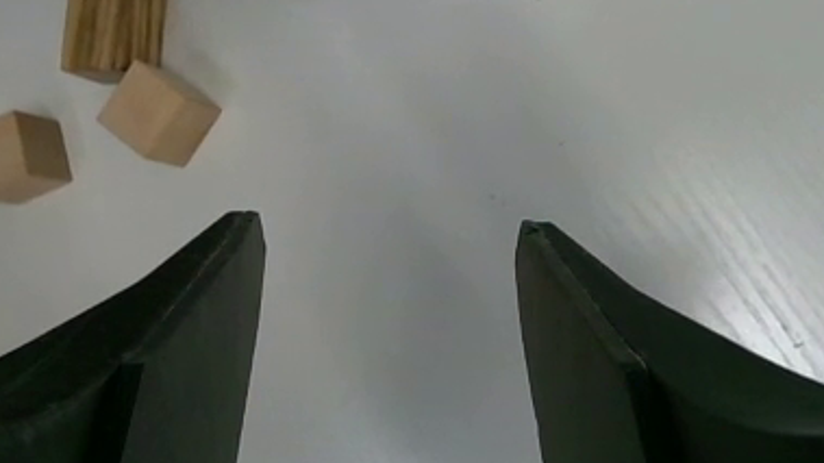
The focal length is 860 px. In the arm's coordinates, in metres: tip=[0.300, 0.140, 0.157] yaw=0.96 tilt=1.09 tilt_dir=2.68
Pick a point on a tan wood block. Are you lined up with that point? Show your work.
Tan wood block: at (157, 114)
Going straight down, the gripper lands at: (521, 273)
Gap right in the image: about -0.135 m
Gap up in the image: about 0.063 m
Image right, in the arm's axes = (cos(yaw), sin(yaw)) = (cos(0.96), sin(0.96)) = (0.574, 0.819)
Image up, in the arm's axes = (-sin(yaw), cos(yaw)) = (-0.819, 0.574)
Move = gap right * image right + gap up * image up = -0.135 * (0.574, 0.819) + 0.063 * (-0.819, 0.574) = (-0.129, -0.074) m
Goal = tip + move = (0.300, 0.140) + (-0.129, -0.074) = (0.171, 0.066) m
Distance to move = sqrt((-0.129)^2 + (-0.074)^2) = 0.149 m
Lined up (within 0.02 m)? 0.149 >= 0.02, so no
